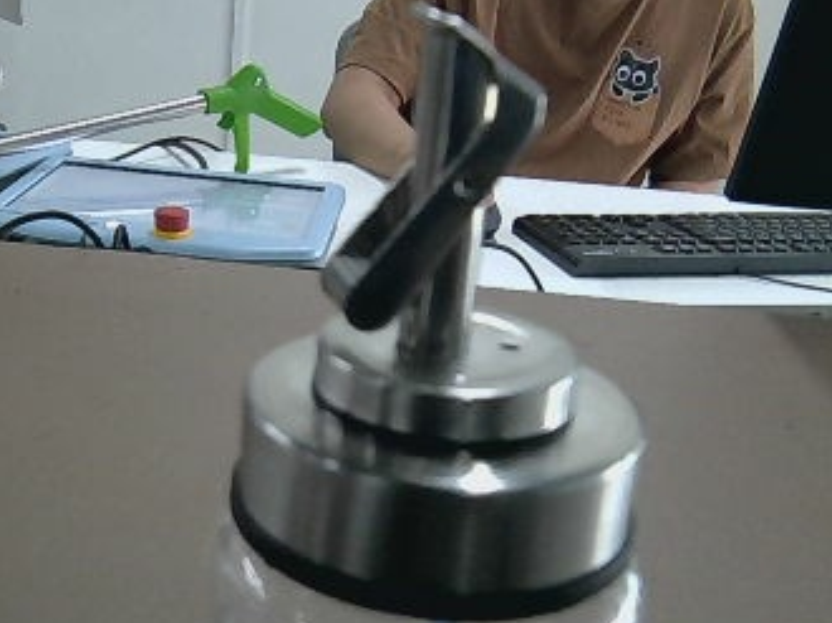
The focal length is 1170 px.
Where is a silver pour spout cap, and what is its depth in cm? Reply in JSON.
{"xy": [434, 467], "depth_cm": 13.1}
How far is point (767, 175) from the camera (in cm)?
76.7
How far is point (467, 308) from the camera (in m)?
0.140
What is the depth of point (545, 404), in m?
0.136
